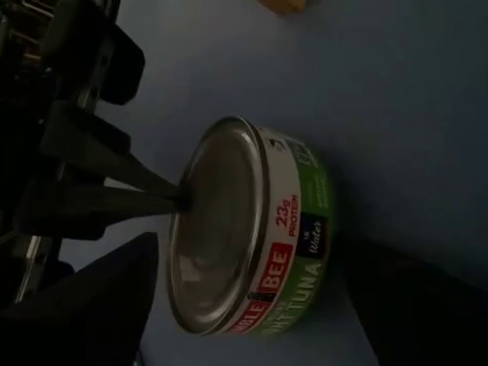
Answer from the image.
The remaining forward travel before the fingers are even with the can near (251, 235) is 0.5 centimeters.
